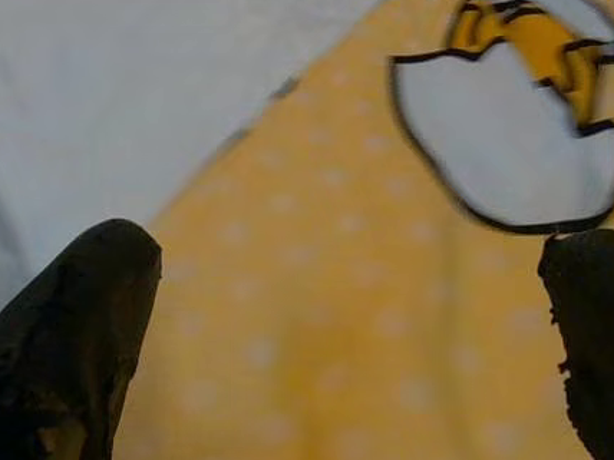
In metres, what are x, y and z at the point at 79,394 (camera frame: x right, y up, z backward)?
(-0.027, -0.019, -0.070)

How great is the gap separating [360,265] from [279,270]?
32 mm

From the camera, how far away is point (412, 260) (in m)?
0.226

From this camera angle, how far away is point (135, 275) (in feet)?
0.297

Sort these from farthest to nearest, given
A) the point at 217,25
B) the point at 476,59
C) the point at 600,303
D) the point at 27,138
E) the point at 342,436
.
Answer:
the point at 217,25, the point at 27,138, the point at 476,59, the point at 342,436, the point at 600,303

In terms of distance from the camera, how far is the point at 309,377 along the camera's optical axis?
0.207m

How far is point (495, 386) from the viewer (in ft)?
0.658

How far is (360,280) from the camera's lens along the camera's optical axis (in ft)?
0.731

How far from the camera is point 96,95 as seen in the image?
377 mm

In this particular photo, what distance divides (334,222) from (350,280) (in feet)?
0.087

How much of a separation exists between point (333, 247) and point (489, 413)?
0.268 ft

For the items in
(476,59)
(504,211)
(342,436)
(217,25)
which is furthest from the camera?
(217,25)

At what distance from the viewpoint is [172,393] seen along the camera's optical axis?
205 millimetres

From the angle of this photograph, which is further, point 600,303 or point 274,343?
point 274,343

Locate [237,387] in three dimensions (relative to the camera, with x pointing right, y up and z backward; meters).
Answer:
(-0.024, -0.055, -0.206)

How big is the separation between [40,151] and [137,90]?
2.85 inches

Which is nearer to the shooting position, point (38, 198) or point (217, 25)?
point (38, 198)

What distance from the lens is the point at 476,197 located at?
0.788ft

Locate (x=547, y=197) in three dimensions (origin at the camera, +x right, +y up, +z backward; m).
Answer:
(0.100, 0.014, -0.240)

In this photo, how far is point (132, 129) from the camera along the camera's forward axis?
0.350 metres

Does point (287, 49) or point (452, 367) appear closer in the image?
point (452, 367)

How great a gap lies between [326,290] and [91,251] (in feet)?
0.470

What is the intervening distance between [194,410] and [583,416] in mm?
142
